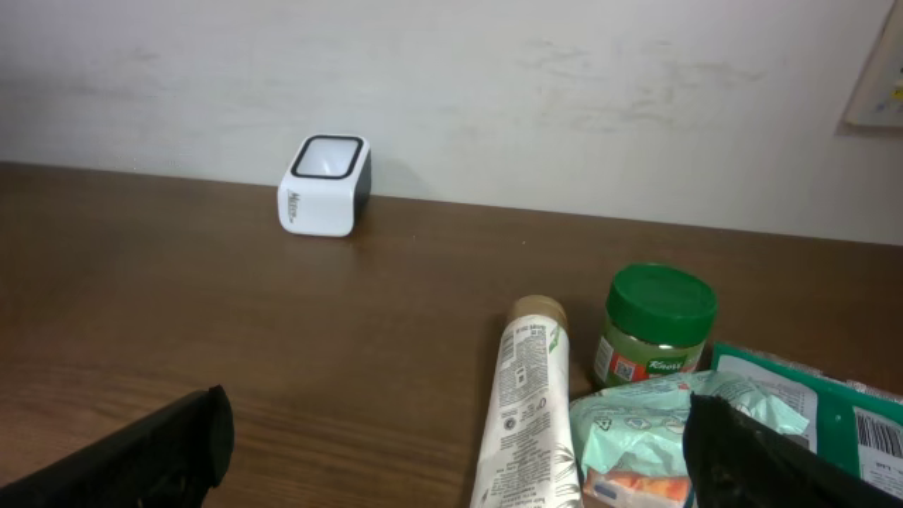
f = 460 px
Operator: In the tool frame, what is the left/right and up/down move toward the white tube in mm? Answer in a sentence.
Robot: Move 42 mm right and 129 mm down to align with the white tube.
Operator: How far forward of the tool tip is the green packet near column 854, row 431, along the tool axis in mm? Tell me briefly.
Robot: 146 mm ahead.
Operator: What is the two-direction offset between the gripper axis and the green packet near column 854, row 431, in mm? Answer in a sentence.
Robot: To center the green packet near column 854, row 431 on the tool axis, the gripper moves 258 mm right and 153 mm down.
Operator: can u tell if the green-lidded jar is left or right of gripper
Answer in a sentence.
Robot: Pretty sure it's right.
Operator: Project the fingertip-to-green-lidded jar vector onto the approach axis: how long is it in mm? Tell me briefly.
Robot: 180 mm in the pointing direction.
